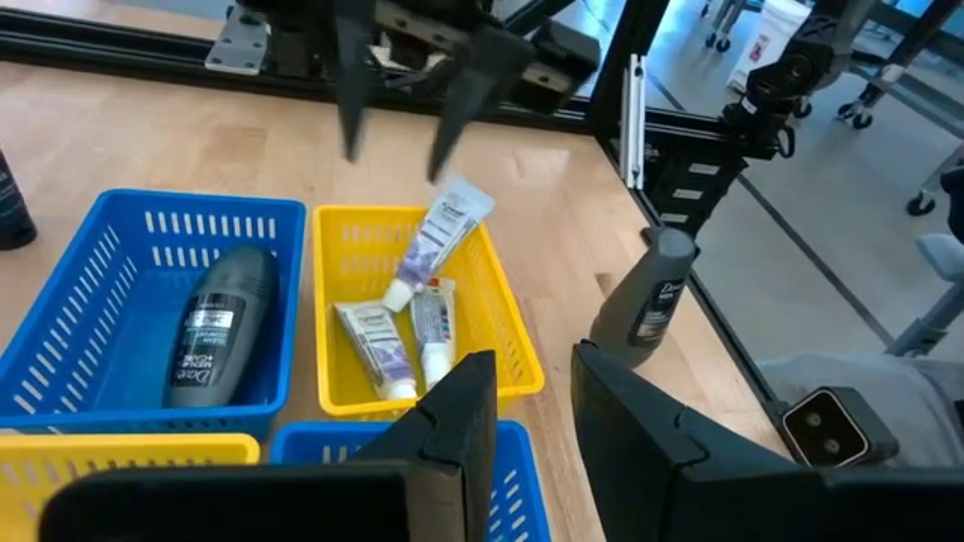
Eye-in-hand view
The left/right displacement of the grey deodorant at column 217, row 324 relative to the tool tip is 0.15 m left.
The estimated depth of the grey deodorant at column 217, row 324 from the camera is 0.26 m.
